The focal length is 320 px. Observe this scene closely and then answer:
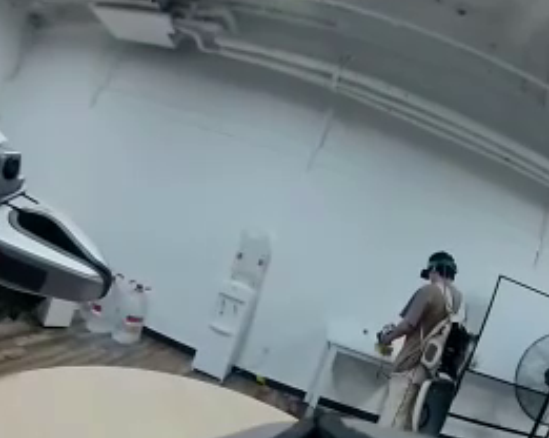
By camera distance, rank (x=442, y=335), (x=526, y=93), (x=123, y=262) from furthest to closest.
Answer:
(x=123, y=262) > (x=526, y=93) > (x=442, y=335)

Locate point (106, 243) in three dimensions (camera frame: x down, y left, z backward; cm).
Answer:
(21.0, 169.0, -307.1)

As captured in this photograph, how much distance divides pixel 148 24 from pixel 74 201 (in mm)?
1898

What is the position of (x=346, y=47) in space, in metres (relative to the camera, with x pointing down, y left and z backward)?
(-1.638, -0.631, -2.824)

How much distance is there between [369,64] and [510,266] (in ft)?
7.554

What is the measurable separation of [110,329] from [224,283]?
1.102 metres

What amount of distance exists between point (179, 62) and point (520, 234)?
3.835 metres

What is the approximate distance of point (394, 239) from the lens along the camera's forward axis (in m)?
2.642

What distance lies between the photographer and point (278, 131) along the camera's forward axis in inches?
116.68

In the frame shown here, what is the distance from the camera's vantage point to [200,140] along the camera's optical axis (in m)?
3.071

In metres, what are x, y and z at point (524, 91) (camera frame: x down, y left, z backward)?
(-1.189, -2.115, -2.208)

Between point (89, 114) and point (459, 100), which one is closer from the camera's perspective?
point (459, 100)

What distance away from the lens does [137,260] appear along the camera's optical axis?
9.801ft

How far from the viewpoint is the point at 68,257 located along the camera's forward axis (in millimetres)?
210

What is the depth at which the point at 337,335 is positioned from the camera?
242.5 centimetres

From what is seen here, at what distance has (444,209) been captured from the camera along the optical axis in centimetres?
260.9

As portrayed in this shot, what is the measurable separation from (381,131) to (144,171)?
2.306 metres

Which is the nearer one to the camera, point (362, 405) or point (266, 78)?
point (362, 405)

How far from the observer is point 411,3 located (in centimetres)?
240.7

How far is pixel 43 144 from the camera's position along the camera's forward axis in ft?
11.172

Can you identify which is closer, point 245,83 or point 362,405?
point 362,405

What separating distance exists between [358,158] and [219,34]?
5.324 feet

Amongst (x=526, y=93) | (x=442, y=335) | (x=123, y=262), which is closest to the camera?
(x=442, y=335)
